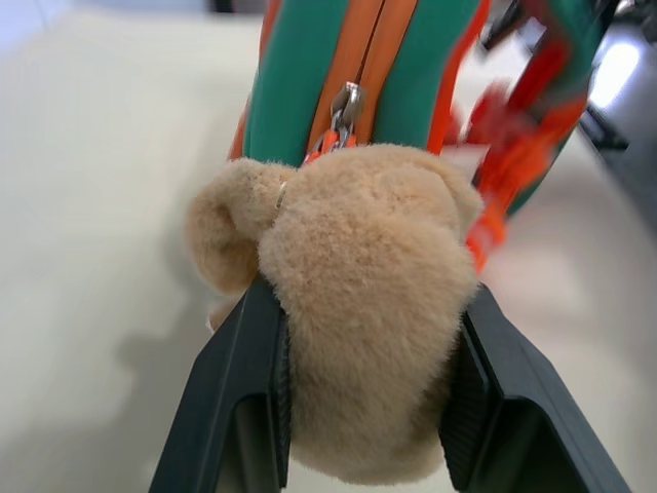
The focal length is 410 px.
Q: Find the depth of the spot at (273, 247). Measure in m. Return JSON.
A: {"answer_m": 0.074}
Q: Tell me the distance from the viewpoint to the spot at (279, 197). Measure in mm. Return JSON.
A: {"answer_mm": 81}
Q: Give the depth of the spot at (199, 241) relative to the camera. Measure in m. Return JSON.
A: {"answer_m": 0.094}
